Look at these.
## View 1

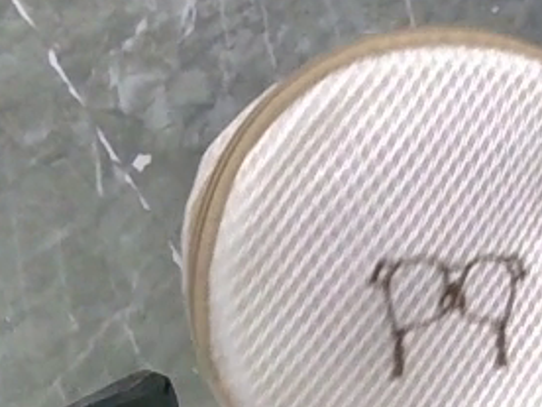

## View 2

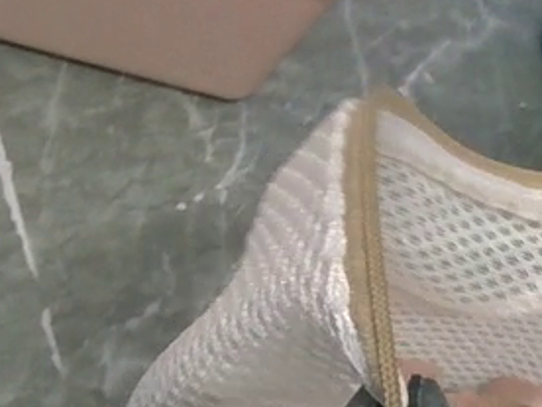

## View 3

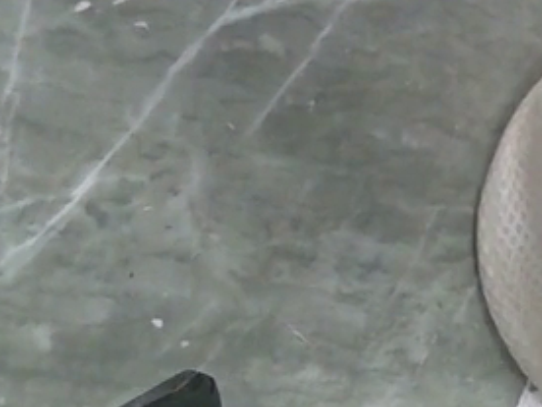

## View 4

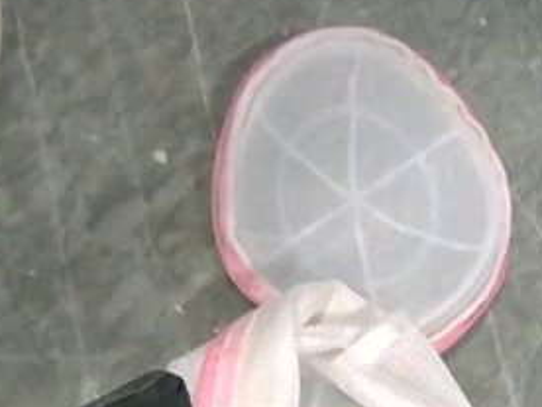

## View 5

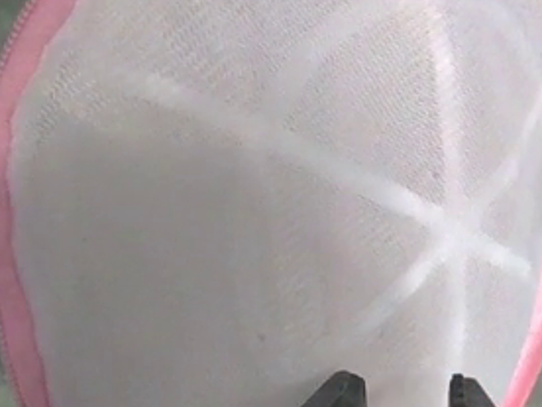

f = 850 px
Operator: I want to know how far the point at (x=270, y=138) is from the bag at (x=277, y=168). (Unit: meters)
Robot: Roughly 0.005 m.
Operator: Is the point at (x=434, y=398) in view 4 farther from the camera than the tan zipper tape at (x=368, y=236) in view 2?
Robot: Yes.
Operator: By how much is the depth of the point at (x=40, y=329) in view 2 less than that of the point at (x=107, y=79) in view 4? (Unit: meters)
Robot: 0.056 m.
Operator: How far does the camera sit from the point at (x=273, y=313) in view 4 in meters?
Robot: Roughly 0.319 m.
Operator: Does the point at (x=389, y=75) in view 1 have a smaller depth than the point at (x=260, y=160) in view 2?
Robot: Yes.
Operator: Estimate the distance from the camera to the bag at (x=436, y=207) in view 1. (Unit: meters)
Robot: Roughly 0.262 m.
